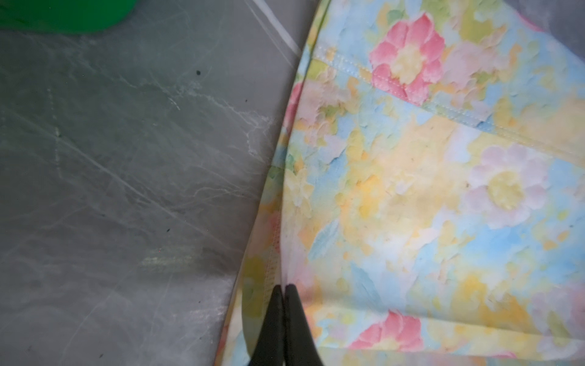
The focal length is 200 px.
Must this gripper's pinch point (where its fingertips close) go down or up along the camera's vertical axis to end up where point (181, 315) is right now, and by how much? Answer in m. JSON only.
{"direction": "down", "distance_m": 0.021}

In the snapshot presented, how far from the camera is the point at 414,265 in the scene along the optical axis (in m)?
0.127

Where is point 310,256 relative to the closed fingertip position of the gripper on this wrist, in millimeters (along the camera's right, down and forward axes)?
(16, -8, 28)

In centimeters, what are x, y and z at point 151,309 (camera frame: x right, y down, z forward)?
(-7.3, 6.7, 11.3)

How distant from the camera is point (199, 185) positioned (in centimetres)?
11.5

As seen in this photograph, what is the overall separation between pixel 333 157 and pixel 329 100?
3.1cm

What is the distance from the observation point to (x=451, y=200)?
0.416 feet

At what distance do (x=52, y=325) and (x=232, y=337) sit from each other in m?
0.090

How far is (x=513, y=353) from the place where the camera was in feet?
0.458

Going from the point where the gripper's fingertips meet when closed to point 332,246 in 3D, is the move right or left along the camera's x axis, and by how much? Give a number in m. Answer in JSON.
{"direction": "right", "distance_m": 0.029}

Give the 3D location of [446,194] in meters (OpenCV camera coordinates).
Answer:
(0.100, 0.009, 0.126)

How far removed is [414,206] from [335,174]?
0.052 metres

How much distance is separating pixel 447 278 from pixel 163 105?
0.195 metres

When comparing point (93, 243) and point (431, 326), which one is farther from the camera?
point (431, 326)

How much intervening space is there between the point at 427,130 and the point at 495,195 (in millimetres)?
61

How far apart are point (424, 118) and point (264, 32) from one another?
0.349ft

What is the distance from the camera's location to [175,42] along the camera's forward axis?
0.109 meters

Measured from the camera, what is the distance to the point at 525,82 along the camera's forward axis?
129 millimetres

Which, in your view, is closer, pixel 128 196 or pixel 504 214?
pixel 128 196

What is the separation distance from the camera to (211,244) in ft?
0.386

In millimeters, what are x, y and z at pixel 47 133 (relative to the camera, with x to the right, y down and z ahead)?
(-116, -21, 99)

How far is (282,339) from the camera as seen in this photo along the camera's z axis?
64 mm

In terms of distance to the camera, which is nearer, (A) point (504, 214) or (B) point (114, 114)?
(B) point (114, 114)

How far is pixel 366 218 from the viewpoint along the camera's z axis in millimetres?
122

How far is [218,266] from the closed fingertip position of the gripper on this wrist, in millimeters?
46
